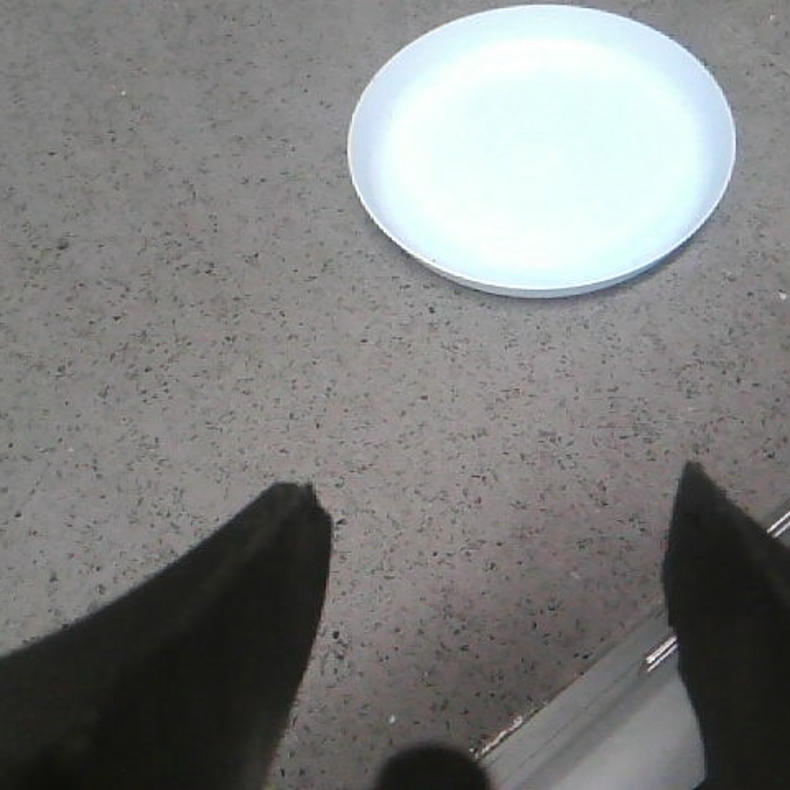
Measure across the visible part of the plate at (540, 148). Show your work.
Real span ≈ 18.1 cm
Opposite edges: (349, 151), (734, 151)
Span in the image = 734 − 349 = 385 px
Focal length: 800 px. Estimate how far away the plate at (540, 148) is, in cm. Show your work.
Distance from the camera = focal length × real span ÷ span in the image = 800 × 18.1 ÷ 385 = 37.6 cm
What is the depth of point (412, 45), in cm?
41.9
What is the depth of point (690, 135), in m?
0.397
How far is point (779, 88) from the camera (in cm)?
42.1
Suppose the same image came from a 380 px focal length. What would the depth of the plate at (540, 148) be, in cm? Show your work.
Distance from the camera = focal length × real span ÷ span in the image = 380 × 18.1 ÷ 385 = 17.9 cm
